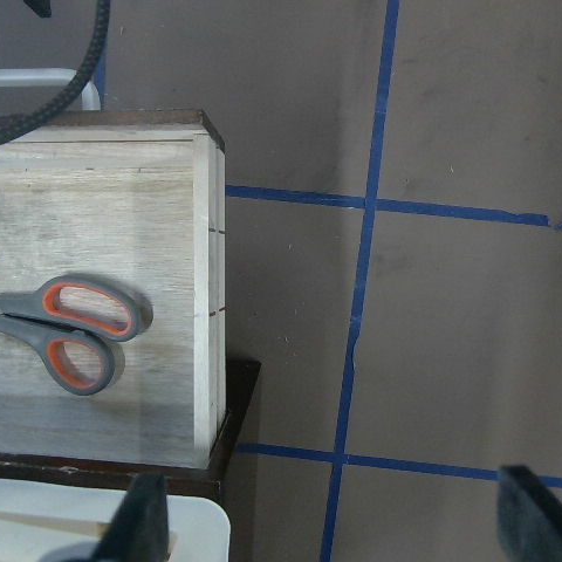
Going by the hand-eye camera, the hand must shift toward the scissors up.
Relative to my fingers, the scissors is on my left.
